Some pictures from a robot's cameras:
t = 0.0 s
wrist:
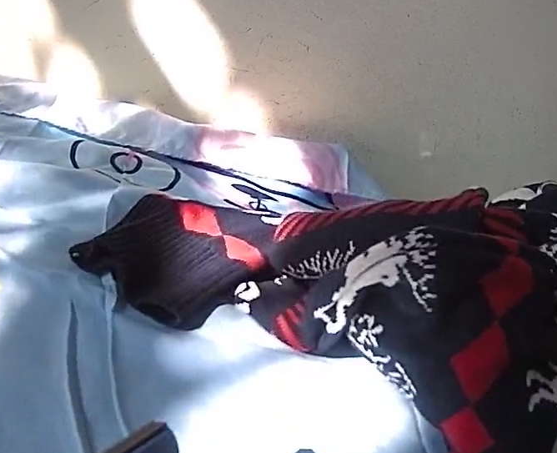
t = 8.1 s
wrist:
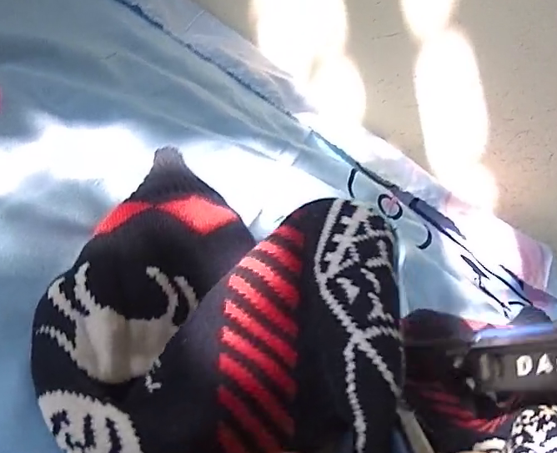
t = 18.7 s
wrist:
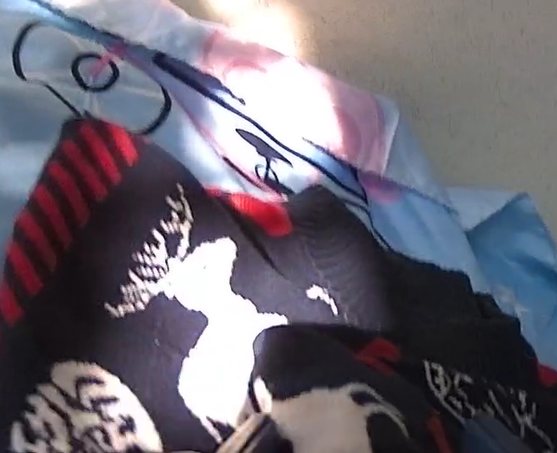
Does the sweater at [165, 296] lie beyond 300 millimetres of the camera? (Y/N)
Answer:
N
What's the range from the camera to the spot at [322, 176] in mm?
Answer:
328 millimetres
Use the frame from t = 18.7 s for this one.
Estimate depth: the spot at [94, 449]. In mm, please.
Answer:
128 millimetres
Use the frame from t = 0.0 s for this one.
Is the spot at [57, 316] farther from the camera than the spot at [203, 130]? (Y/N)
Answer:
N
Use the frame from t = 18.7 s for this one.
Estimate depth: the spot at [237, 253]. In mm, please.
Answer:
197 millimetres
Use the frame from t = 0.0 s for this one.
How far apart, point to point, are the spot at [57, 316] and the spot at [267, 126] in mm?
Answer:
304 millimetres
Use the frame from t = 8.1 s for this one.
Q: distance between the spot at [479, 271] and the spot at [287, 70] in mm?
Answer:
232 millimetres
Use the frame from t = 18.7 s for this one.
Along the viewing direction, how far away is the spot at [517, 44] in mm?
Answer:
357 millimetres
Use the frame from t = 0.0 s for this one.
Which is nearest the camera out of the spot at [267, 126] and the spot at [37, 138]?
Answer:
The spot at [37, 138]
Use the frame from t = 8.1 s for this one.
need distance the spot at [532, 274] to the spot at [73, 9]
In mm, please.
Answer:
414 millimetres
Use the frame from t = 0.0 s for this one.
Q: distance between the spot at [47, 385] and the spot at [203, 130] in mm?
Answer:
288 millimetres
